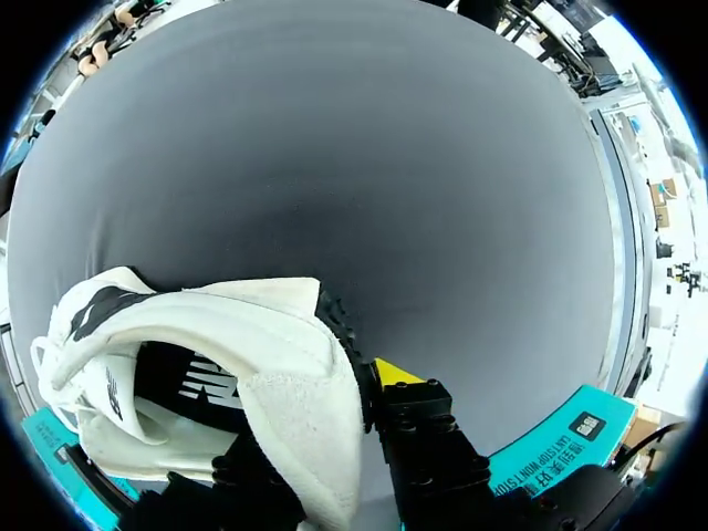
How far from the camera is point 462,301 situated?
0.16m

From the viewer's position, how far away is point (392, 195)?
0.501 ft

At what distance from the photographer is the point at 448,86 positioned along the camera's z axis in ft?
0.53

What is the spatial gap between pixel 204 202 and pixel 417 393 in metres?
0.17

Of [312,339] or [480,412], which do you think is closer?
[312,339]

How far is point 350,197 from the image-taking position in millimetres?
148

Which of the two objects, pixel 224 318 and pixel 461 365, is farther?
pixel 461 365

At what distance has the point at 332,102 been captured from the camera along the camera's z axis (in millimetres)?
144

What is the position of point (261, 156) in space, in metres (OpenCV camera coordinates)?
(-0.062, -0.078, 0.138)

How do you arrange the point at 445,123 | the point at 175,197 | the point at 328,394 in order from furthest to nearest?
the point at 445,123 → the point at 175,197 → the point at 328,394

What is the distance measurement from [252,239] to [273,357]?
9.6 centimetres

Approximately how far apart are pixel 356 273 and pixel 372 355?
0.06 m

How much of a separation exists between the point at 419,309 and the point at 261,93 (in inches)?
8.12

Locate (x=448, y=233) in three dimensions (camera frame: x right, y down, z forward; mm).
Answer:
(71, -27, 160)

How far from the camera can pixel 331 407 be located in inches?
2.45

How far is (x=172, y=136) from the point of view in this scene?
0.407 feet

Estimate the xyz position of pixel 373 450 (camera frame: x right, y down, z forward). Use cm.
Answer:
(1.8, 15.1, 15.4)

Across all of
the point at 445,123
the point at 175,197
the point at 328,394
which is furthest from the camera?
the point at 445,123

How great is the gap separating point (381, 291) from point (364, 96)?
6.00 inches

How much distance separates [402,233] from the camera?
154 millimetres

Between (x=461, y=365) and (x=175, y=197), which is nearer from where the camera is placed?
(x=175, y=197)

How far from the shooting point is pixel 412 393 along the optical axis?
7.9 cm

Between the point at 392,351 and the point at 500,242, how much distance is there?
127 millimetres
